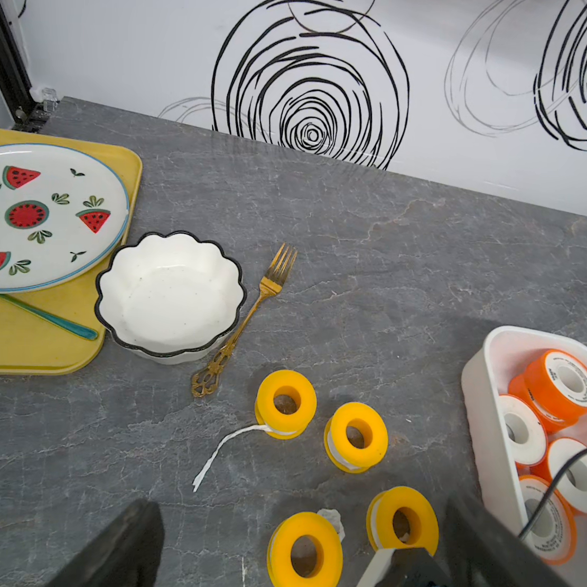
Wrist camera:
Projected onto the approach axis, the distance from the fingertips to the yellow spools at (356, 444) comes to 20.1 centimeters.
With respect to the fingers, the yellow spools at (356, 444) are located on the right.
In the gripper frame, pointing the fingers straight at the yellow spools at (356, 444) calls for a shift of 5.6 centimeters to the right and 18.7 centimeters down.
